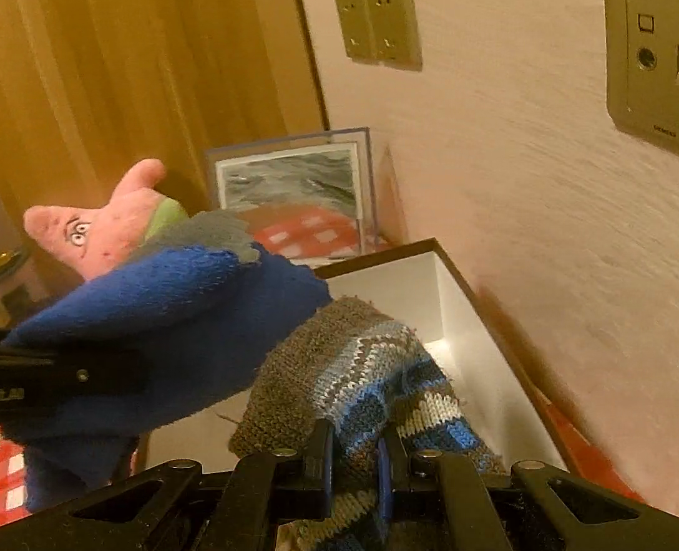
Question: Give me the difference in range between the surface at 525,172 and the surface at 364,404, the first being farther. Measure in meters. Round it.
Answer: 0.19 meters.

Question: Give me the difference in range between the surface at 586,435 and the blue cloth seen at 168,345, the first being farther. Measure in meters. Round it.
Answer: 0.14 meters.

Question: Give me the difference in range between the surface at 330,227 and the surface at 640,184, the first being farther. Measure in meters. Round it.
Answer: 0.34 meters.

